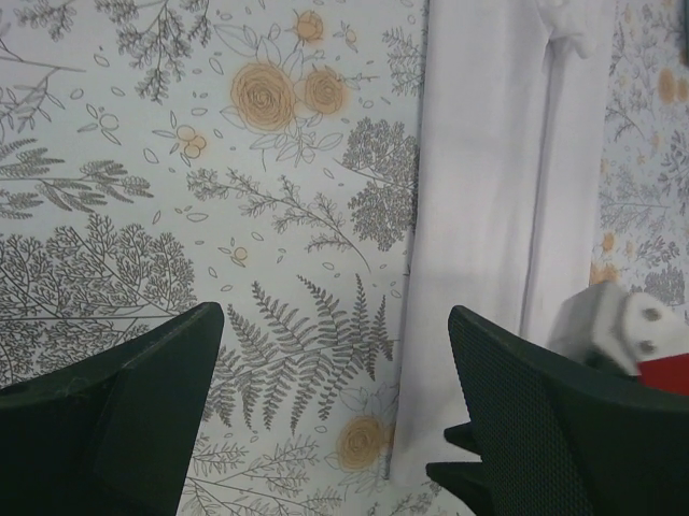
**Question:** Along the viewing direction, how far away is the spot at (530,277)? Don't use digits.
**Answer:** Three hundred seventy-nine millimetres

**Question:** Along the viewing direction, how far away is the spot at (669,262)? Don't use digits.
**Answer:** Five hundred twelve millimetres

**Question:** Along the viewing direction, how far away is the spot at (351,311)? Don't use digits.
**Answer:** Two hundred eighty-six millimetres

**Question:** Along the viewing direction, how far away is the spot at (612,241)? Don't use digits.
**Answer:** Four hundred forty-four millimetres

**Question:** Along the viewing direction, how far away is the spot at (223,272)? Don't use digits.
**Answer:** Two hundred forty-one millimetres

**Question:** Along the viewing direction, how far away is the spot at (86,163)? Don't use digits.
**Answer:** Two hundred four millimetres

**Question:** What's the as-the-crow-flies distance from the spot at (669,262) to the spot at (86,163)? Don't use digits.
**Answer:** Six hundred fifteen millimetres

